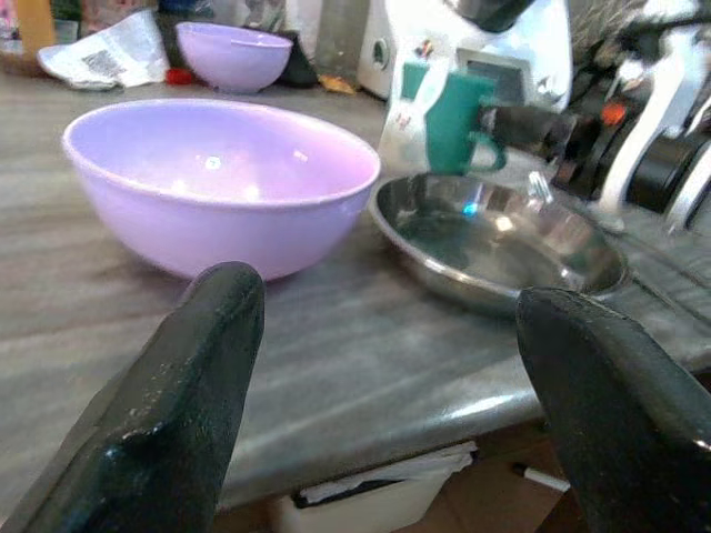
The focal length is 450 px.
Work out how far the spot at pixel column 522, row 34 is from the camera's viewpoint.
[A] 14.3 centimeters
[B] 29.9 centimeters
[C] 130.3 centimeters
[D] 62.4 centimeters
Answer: D
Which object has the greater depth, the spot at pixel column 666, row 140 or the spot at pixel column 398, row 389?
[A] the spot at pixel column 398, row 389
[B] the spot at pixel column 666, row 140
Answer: B
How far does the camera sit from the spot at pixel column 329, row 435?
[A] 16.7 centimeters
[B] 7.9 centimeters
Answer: A
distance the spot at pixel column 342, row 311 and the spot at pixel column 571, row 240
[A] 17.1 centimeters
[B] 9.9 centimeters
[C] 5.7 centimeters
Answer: A
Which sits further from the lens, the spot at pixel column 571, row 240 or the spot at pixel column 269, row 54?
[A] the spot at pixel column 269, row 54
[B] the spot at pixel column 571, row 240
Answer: A
